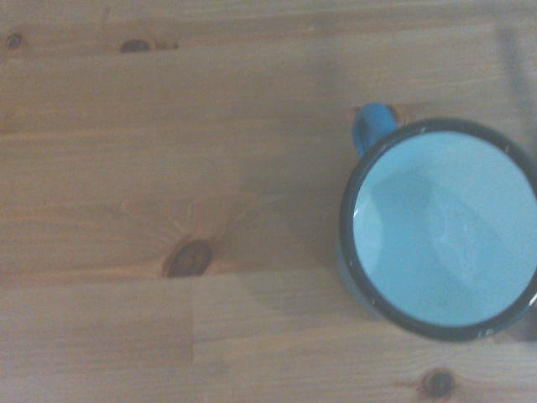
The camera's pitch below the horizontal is 78°.
